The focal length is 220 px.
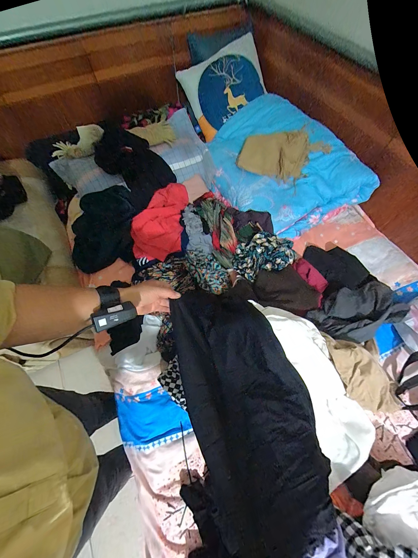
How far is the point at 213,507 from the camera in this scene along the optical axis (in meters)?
0.48

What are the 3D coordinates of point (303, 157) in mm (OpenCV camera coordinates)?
(342, -441, 794)

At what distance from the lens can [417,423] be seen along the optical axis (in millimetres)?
608

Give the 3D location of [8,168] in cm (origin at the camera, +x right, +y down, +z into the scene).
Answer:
(-96.1, -52.7, 104.8)

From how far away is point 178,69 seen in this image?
3.075ft

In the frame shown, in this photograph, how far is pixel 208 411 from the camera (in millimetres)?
578

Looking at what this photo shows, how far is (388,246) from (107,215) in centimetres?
111.3

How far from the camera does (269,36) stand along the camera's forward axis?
89.4 cm

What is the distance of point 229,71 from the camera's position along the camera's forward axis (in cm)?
87.8

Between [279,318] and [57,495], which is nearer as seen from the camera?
[57,495]

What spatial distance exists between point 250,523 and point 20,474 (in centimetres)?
47.2

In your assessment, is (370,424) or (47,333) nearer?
(47,333)

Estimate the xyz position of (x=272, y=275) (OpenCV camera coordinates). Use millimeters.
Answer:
(221, -11, 761)

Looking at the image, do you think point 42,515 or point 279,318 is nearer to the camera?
point 42,515

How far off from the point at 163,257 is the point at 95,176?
1.669ft

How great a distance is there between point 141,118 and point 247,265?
0.79m

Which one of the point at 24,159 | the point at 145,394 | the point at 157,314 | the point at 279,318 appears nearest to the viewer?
the point at 279,318

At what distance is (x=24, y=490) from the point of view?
0.667 ft

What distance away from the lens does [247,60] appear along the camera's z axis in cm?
90.9

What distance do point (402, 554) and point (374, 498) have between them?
0.281 feet

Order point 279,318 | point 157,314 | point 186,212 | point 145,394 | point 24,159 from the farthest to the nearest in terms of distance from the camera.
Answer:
point 24,159 → point 186,212 → point 157,314 → point 145,394 → point 279,318

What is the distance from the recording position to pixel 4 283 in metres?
0.31

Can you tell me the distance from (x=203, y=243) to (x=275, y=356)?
0.49m
